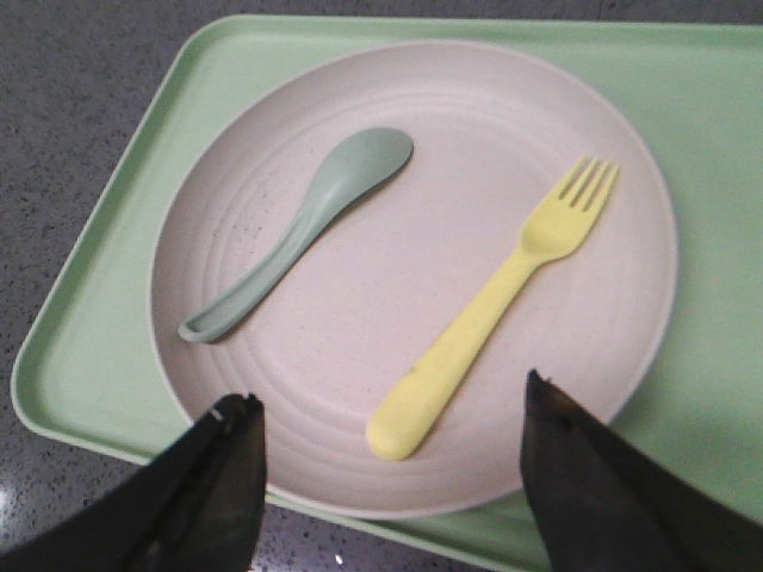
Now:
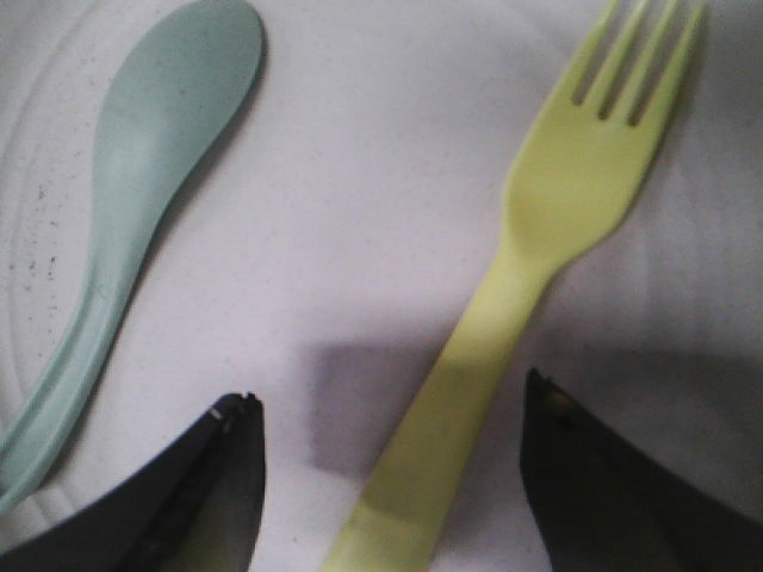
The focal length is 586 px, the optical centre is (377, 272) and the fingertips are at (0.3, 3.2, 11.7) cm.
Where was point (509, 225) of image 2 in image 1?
[521, 241]
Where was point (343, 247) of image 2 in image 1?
[432, 243]
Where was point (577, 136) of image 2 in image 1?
[558, 211]
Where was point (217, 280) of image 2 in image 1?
[357, 250]
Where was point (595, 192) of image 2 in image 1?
[564, 235]
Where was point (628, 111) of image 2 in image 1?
[583, 205]
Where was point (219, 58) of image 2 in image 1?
[388, 151]
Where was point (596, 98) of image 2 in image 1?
[569, 198]
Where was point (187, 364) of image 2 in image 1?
[327, 289]
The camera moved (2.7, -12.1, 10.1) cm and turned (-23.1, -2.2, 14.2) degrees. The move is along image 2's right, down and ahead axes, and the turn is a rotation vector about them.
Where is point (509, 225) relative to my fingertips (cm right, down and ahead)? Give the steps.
In image 1: (521, 241)
Lens distortion: small
Corrected for the turn = (521, 241) rotated by (23.1, 2.2, -14.2) degrees = (519, -59)
Disparity in y = -59 − 225 = -284 px
Pixels from centre = -59 − 272 = -331 px
Depth = (focal length × move down − pixels from centre × move ahead) ÷ disparity = (586 × (-12.1) − (-331) × 10.1) ÷ (-284) = (-7090.6 − (-3343.1)) ÷ (-284) = -3747.5 ÷ (-284) = 13.2 cm
Right of the camera = (x − centre x) × depth ÷ focal length = (509 − 377) × 13.2 ÷ 586 = 3.0 cm
Down from the camera = (y − centre y) × depth ÷ focal length = (225 − 272) × 13.2 ÷ 586 = -1.1 cm
From the fingertips = (right, down, depth) − fingertips = (3.0, -1.1, 13.2) − (0.3, 3.2, 11.7) = (2.7, -4.3, 1.5) cm
Would the fingertips close on that exact spot? no
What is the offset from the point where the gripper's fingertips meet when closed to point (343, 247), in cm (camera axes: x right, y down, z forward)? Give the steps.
In image 1: (432, 243)
Lens distortion: small
Corrected for the turn = (432, 243) rotated by (23.1, 2.2, -14.2) degrees = (421, -29)
Disparity in y = -29 − 247 = -276 px
Pixels from centre = -29 − 272 = -301 px
Depth = (focal length × move down − pixels from centre × move ahead) ÷ disparity = (586 × (-12.1) − (-301) × 10.1) ÷ (-276) = (-7090.6 − (-3040.1)) ÷ (-276) = -4050.5 ÷ (-276) = 14.7 cm
Right of the camera = (x − centre x) × depth ÷ focal length = (343 − 377) × 14.7 ÷ 586 = -0.9 cm
Down from the camera = (y − centre y) × depth ÷ focal length = (247 − 272) × 14.7 ÷ 586 = -0.6 cm
From the fingertips = (right, down, depth) − fingertips = (-0.9, -0.6, 14.7) − (0.3, 3.2, 11.7) = (-1.2, -3.8, 3.0) cm
Would the fingertips close on that exact spot? no
